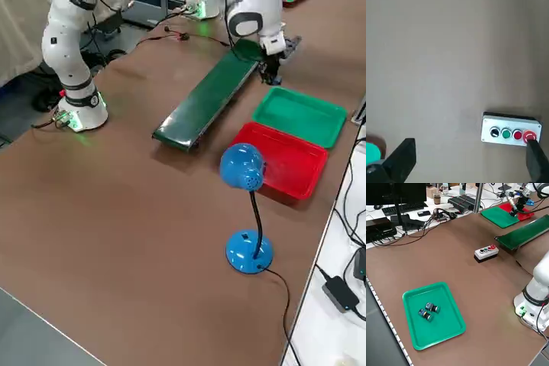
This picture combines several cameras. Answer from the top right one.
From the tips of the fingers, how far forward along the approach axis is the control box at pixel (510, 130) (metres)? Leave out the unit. 0.372
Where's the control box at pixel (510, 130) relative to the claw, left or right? right
